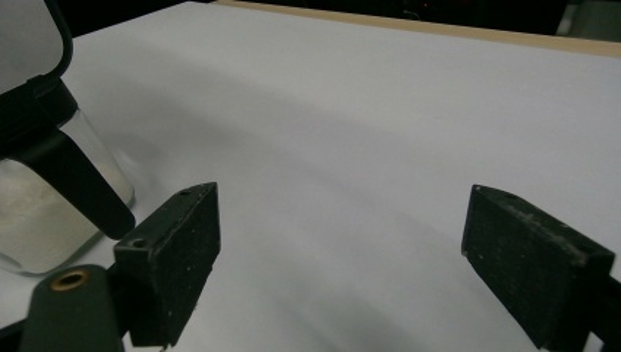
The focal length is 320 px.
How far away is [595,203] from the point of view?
0.539 ft

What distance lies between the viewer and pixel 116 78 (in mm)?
366

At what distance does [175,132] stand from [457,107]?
0.23m

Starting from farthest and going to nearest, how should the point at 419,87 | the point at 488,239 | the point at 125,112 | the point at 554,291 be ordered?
the point at 125,112, the point at 419,87, the point at 488,239, the point at 554,291

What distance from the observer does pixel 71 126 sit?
0.514ft

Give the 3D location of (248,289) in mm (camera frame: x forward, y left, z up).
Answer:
(151, 29, -54)

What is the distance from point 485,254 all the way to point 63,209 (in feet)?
0.61

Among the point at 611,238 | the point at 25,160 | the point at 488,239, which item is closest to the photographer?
the point at 488,239

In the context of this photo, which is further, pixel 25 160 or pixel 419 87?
pixel 419 87

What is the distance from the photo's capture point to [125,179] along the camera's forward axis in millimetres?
198

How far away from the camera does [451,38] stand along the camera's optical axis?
34.1 cm

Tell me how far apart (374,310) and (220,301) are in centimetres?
7.0

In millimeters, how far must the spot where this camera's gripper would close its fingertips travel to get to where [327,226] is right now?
65

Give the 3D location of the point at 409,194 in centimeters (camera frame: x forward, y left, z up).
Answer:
(18.4, -5.8, -1.1)

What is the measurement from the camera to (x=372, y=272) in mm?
151

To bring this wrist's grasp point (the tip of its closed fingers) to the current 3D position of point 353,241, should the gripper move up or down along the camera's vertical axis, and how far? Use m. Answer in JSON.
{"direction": "down", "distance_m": 0.027}

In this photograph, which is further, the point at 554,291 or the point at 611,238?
the point at 611,238

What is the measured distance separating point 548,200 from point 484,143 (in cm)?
5.5

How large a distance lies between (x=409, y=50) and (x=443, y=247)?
9.62 inches

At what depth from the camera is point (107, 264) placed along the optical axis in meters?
0.17

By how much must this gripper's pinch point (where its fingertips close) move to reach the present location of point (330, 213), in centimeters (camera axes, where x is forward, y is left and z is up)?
(6.8, -0.3, -1.5)

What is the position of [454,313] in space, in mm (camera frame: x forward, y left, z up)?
(132, -60, -57)

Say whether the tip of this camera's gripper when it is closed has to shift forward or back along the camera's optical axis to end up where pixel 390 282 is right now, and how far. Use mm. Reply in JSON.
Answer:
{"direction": "forward", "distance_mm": 34}

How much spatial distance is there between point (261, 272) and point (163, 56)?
0.36 meters

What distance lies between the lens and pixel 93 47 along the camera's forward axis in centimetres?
46.4

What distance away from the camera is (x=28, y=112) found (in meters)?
0.13
